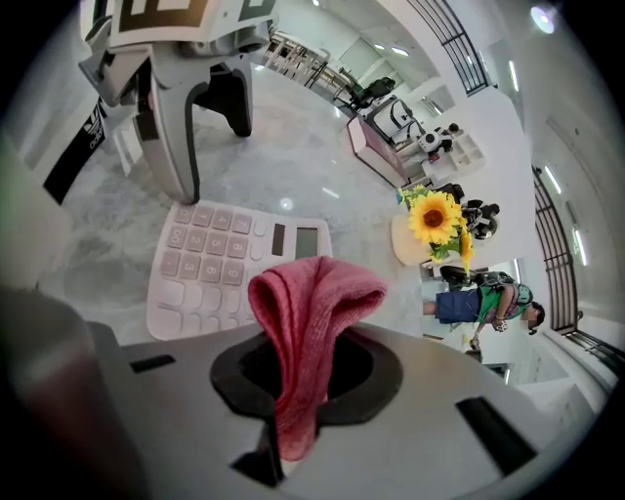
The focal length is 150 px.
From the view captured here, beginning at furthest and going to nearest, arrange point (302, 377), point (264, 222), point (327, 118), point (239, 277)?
point (327, 118), point (264, 222), point (239, 277), point (302, 377)

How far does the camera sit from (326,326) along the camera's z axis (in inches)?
2.81

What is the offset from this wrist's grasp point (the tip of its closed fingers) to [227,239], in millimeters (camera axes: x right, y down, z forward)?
(-62, -57, 5)

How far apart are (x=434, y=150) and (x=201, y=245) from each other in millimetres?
3598

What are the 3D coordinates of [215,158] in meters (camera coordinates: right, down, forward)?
(-0.111, -0.099, 0.139)

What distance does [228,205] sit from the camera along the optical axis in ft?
0.398

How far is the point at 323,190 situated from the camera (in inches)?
8.80

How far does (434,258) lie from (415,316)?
0.171 meters

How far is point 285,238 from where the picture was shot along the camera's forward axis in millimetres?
134

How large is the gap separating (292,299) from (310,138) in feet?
0.940

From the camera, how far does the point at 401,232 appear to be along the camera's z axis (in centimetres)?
29.0

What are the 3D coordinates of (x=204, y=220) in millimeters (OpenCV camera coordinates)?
(-89, -20, 107)

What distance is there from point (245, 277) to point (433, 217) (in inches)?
12.16

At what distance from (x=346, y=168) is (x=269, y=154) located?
169 mm

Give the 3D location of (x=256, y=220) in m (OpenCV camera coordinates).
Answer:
(-0.050, -0.022, 0.128)

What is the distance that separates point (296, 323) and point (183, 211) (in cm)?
12.6

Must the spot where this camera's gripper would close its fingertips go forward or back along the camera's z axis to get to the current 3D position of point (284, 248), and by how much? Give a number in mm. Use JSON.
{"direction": "forward", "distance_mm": 24}

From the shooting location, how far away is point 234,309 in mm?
99

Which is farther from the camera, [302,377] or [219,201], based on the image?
[219,201]

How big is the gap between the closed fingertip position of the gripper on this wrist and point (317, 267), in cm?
3.8

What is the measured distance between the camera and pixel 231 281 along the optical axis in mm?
104

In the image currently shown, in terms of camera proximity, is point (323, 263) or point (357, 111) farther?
point (357, 111)

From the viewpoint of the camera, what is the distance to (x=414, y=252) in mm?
272

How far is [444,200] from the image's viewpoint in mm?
206

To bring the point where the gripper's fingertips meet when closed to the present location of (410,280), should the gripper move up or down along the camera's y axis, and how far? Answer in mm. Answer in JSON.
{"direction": "down", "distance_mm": 39}

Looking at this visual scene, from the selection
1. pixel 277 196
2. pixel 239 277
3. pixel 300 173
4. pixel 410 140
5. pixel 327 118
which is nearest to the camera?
pixel 239 277

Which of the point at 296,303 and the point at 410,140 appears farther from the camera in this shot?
the point at 410,140
